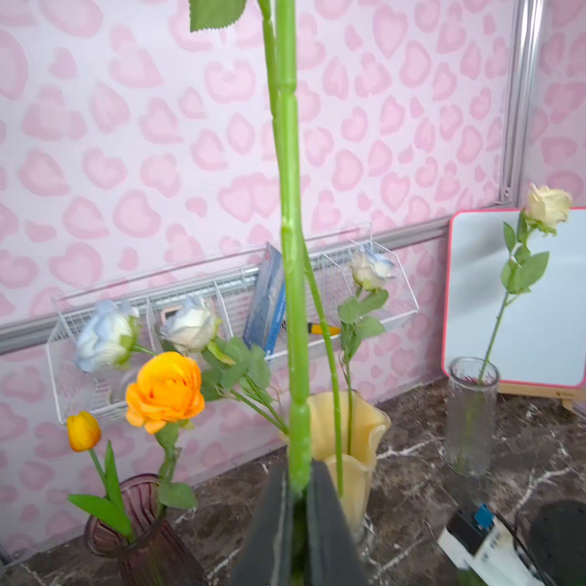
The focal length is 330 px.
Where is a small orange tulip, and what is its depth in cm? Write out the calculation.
Pixel: (82, 426)
Edge pixels: (77, 414), (88, 448)
Size in pixels = √((88 - 77)² + (448 - 414)²) = 36 px
Real size ≈ 4.1 cm
Depth = focal length × real size / size in pixels = 330 × 4.1 / 36 = 37.6 cm
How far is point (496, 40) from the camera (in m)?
0.659
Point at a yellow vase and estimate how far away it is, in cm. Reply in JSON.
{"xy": [372, 422], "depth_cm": 46.6}
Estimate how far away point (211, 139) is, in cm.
53.6
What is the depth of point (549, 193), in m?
0.517
